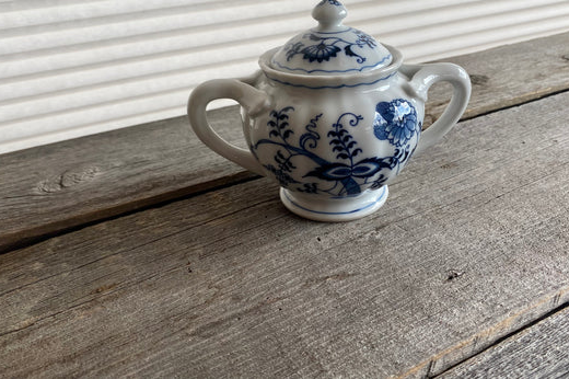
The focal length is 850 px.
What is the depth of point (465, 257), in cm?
48.5
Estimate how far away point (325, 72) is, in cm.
47.8
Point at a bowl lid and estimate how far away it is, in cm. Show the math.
Location: (331, 46)
Opposite edges: (275, 53), (387, 49)
Size in pixels = √((387 − 275)² + (53 − 49)²) = 112 px
Real size ≈ 6.5 cm
Depth = focal length × real size / size in pixels = 850 × 6.5 / 112 = 49.3 cm
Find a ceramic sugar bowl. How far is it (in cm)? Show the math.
Location: (331, 116)
Opposite edges: (197, 134), (468, 96)
Size in pixels = √((468 − 197)² + (134 − 96)²) = 274 px
Real size ≈ 15.7 cm
Depth = focal length × real size / size in pixels = 850 × 15.7 / 274 = 48.7 cm
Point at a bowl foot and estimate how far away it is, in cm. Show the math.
Location: (334, 205)
Opposite edges: (283, 205), (383, 204)
Size in pixels = √((383 − 283)² + (205 − 204)²) = 100 px
Real size ≈ 6.1 cm
Depth = focal length × real size / size in pixels = 850 × 6.1 / 100 = 51.9 cm
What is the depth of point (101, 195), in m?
0.567
